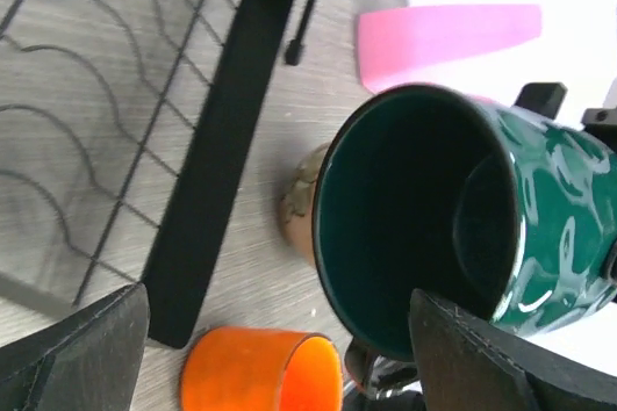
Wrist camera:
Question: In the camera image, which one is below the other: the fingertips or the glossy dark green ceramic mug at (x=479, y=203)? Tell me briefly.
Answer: The fingertips appear below the glossy dark green ceramic mug at (x=479, y=203) in the camera image.

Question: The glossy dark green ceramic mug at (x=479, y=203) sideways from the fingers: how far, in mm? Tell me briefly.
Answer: 83mm right, roughly.

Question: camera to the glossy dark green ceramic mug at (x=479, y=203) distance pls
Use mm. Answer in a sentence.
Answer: Its depth is about 205mm.

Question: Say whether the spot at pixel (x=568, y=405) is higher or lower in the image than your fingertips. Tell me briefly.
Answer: In the image, the spot at pixel (x=568, y=405) appears lower than the fingertips.

